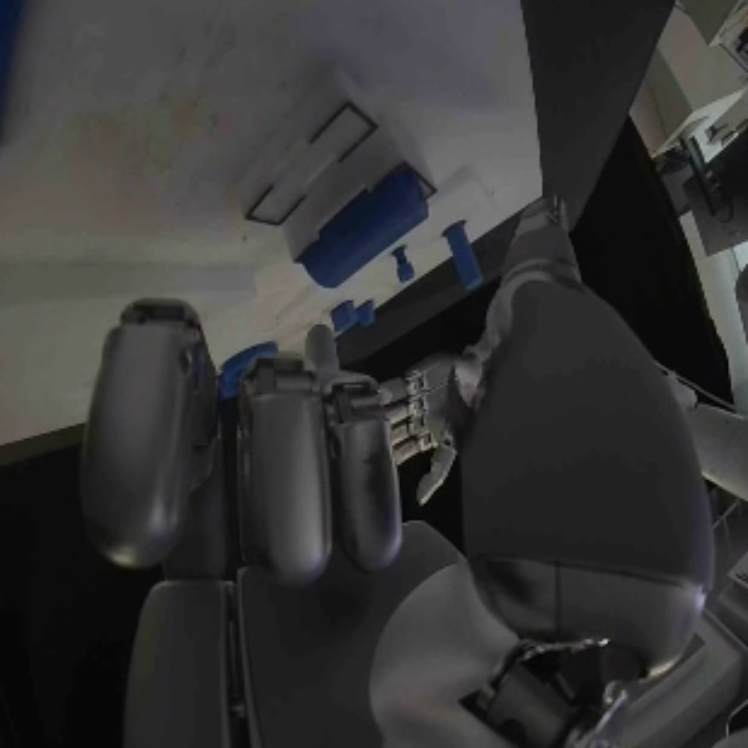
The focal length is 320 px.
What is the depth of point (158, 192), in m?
0.090
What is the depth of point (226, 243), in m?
0.138
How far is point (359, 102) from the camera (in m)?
0.098
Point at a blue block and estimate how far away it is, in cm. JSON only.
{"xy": [376, 219], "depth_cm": 13.3}
